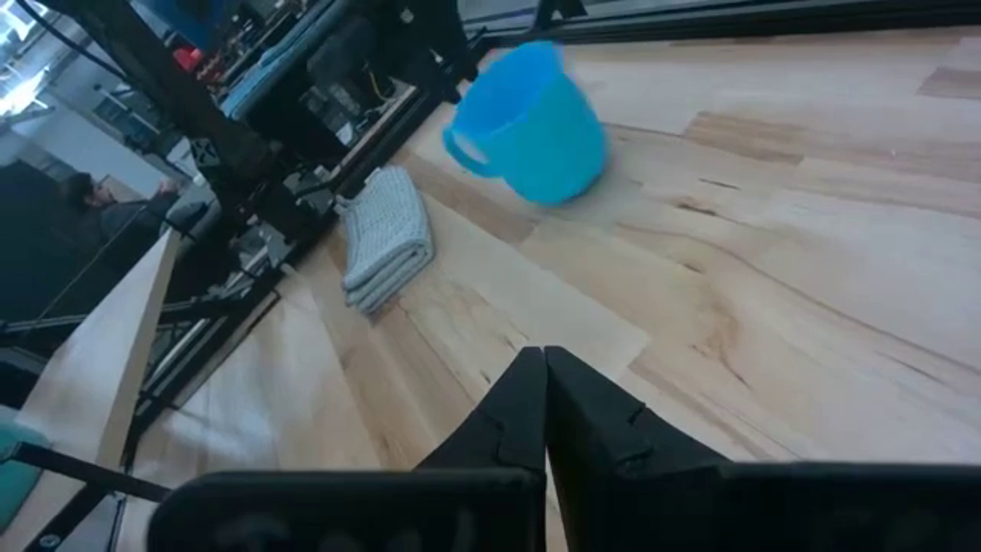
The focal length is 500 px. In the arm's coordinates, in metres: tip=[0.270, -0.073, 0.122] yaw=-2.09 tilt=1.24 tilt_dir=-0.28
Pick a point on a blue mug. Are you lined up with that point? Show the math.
Blue mug: pixel (526, 121)
Spot straight below the gripper: (731, 547)
Offset right in the image ~ -0.027 m
Offset up in the image ~ 0.244 m
Image right, in the arm's axes = (cos(yaw), sin(yaw)) = (cos(-2.09), sin(-2.09)) = (-0.496, -0.868)
Image up, in the arm's axes = (-sin(yaw), cos(yaw)) = (0.868, -0.496)
Move = offset right * image right + offset up * image up = -0.027 * (-0.496, -0.868) + 0.244 * (0.868, -0.496) = (0.225, -0.098) m
New position = tip + move = (0.270, -0.073) + (0.225, -0.098) = (0.495, -0.171) m
Distance to move = sqrt(0.225**2 + (-0.098)**2) = 0.245 m
Lined up (within 0.02 m)? 0.245 >= 0.02, so no
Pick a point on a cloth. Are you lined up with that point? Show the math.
Cloth: pixel (387, 221)
Spot straight below the gripper: (731, 547)
Offset right in the image ~ -0.234 m
Offset up in the image ~ 0.358 m
Image right, in the arm's axes = (cos(yaw), sin(yaw)) = (cos(-2.09), sin(-2.09)) = (-0.496, -0.868)
Image up, in the arm's axes = (-sin(yaw), cos(yaw)) = (0.868, -0.496)
Move = offset right * image right + offset up * image up = -0.234 * (-0.496, -0.868) + 0.358 * (0.868, -0.496) = (0.427, 0.026) m
New position = tip + move = (0.270, -0.073) + (0.427, 0.026) = (0.697, -0.047) m
Distance to move = sqrt(0.427**2 + 0.026**2) = 0.428 m
Lined up (within 0.02 m)? 0.428 >= 0.02, so no
